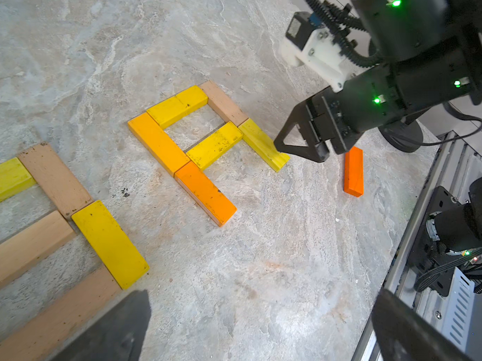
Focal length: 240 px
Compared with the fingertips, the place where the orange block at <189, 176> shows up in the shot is higher.
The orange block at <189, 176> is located 22.7 cm from the end effector's fingertips.
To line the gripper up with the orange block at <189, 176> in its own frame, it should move 9.0 cm to the left and 6.2 cm down.
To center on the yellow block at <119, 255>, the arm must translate left.
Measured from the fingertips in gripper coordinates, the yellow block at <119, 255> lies 14.2 cm to the left, 9.7 cm down and 11.1 cm forward.
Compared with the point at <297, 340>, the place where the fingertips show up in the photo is higher.
